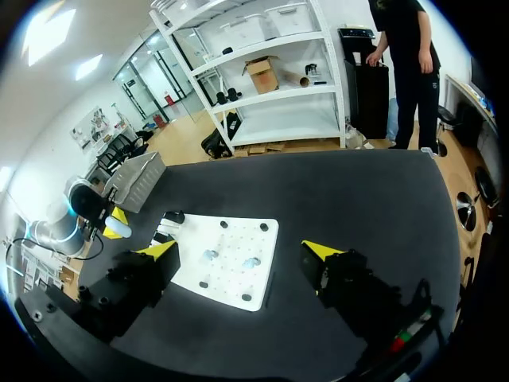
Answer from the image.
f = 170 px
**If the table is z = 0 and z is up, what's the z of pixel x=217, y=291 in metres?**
0.000m.

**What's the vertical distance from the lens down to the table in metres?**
0.259m.

